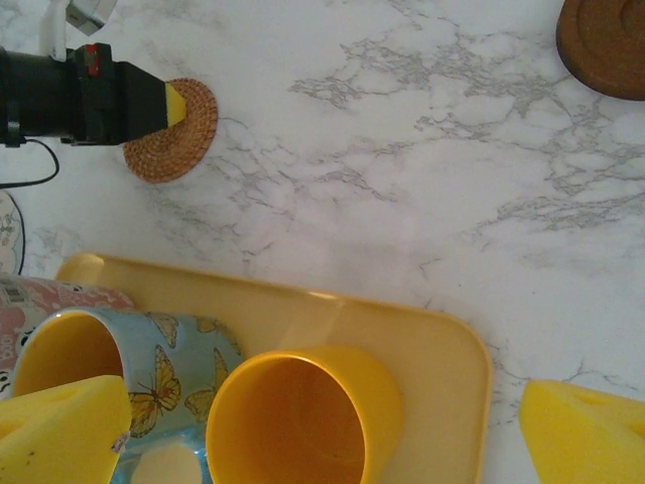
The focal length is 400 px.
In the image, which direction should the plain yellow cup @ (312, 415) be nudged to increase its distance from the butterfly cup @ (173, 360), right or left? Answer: right
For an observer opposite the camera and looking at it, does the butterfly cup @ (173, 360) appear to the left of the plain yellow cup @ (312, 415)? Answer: no
